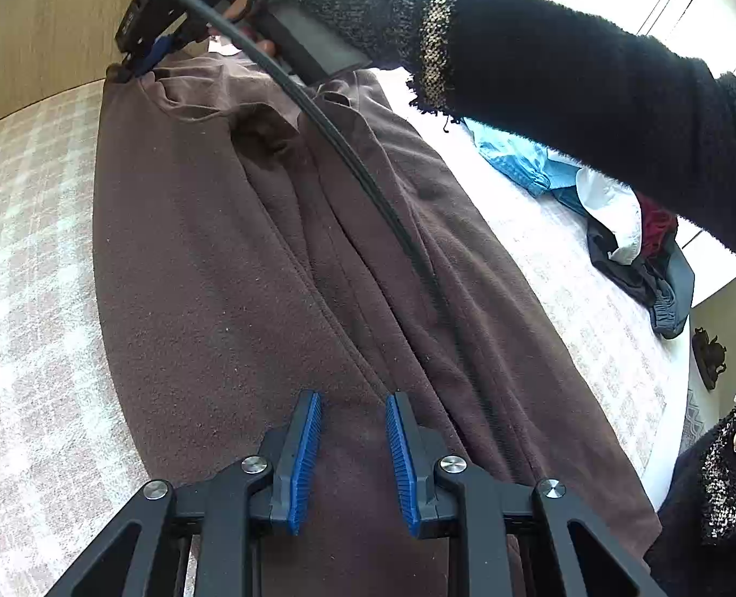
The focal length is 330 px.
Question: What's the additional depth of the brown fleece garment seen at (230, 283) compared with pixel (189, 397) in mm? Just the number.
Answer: 26

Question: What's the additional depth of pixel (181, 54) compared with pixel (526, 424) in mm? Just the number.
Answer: 106

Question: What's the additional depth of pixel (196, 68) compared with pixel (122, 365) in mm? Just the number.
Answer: 111

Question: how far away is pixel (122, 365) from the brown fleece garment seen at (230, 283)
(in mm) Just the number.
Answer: 61

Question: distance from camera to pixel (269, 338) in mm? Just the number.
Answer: 132

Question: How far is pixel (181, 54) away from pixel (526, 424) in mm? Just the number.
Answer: 452

